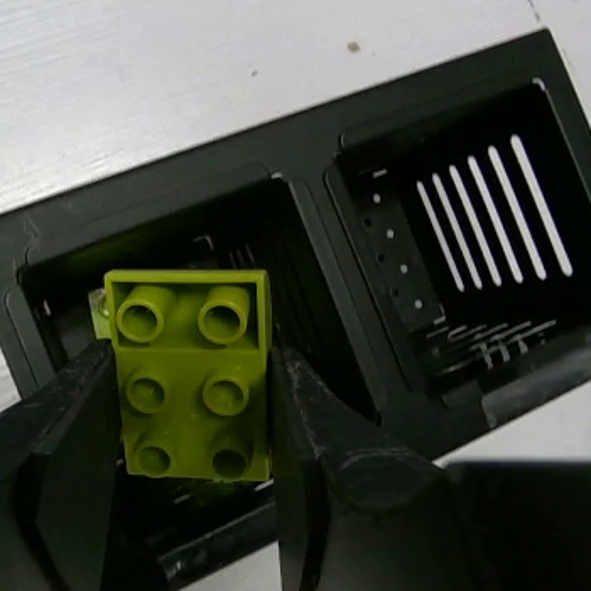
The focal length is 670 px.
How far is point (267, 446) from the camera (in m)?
0.143
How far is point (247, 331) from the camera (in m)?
0.143
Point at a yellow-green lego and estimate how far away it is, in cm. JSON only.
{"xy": [189, 330], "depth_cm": 14.3}
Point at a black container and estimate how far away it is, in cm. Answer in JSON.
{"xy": [392, 211], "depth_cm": 30.5}
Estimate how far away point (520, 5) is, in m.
0.361
